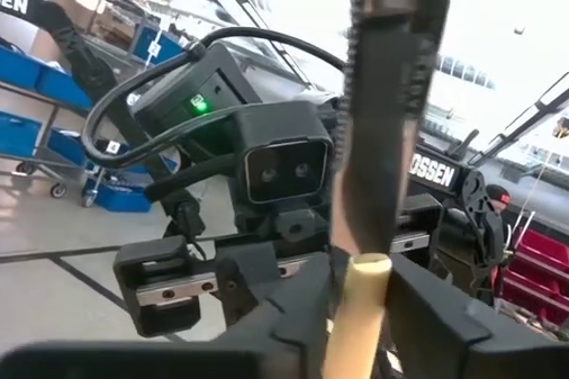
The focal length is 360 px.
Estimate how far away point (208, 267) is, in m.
0.199
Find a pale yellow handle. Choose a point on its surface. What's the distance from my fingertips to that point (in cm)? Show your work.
Where the fingertips would meet: pixel (354, 265), depth ≈ 10.9 cm
Pale yellow handle: pixel (353, 342), depth ≈ 9.6 cm
Forward = object depth − fingertip depth = 9.6 − 10.9 = -1.3 cm
Right of the fingertips ≈ -0.1 cm
Down from the fingertips ≈ 1.8 cm
Straight-line distance = √(forward² + right² + down²) = √((-1.3)² + (-0.1)² + 1.8²) = 2.2 cm
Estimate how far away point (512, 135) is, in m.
3.672
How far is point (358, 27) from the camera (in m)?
0.065
